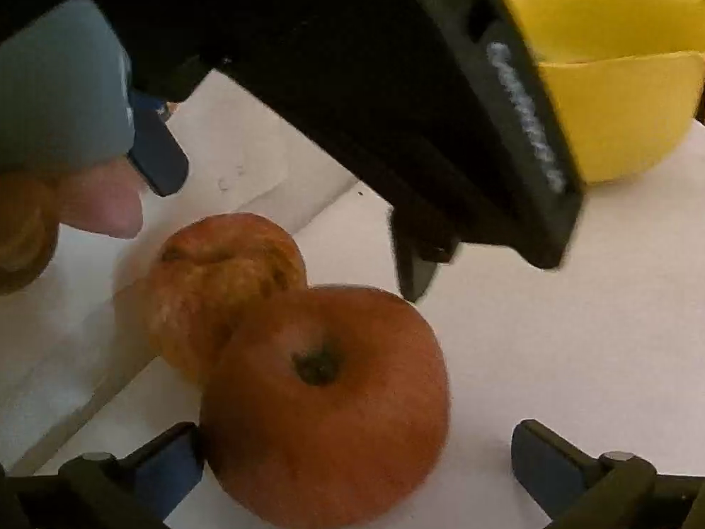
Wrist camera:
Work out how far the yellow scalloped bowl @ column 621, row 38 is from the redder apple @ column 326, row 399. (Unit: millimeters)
approximately 334 mm
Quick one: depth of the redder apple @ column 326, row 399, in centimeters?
approximately 12.4 cm
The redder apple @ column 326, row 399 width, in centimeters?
approximately 6.6 cm
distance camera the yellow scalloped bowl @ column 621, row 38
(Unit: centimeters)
approximately 30.4 cm
